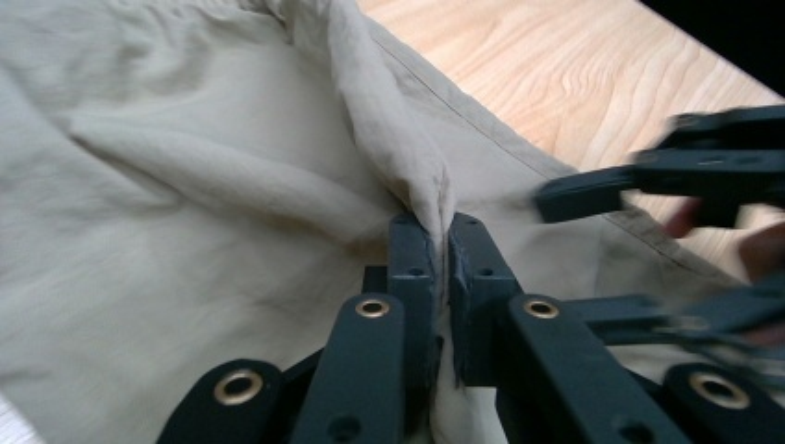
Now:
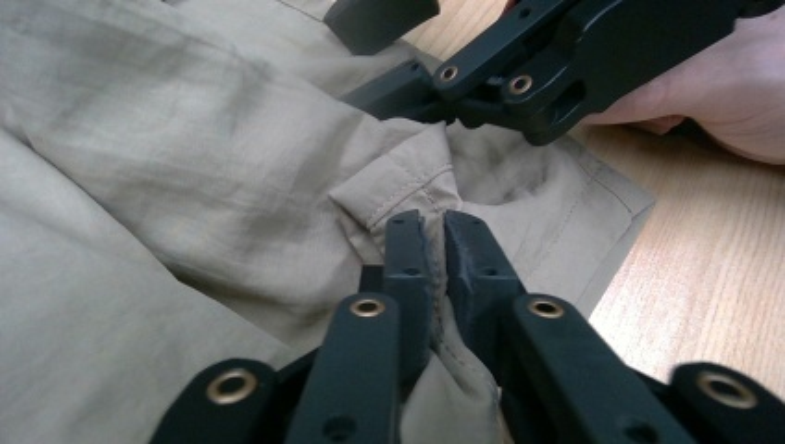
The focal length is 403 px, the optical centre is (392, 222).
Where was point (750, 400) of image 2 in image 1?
on the gripper
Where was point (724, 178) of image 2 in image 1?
out of view
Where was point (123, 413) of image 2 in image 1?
out of view
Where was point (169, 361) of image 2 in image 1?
out of view
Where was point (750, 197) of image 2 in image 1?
out of view
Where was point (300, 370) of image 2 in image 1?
on the gripper
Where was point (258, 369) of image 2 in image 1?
on the gripper
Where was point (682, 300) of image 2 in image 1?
out of view
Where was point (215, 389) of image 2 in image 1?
on the gripper
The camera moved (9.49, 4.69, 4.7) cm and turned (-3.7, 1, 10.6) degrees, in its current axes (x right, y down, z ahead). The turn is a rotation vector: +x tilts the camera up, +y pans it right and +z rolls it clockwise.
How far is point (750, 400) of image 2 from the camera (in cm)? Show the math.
In image 1: it moves with the camera, so can't triangulate
Estimated depth ≈ 5.3 cm
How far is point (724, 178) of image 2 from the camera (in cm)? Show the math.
In image 1: out of view, so can't triangulate
Estimated depth ≈ 16.7 cm
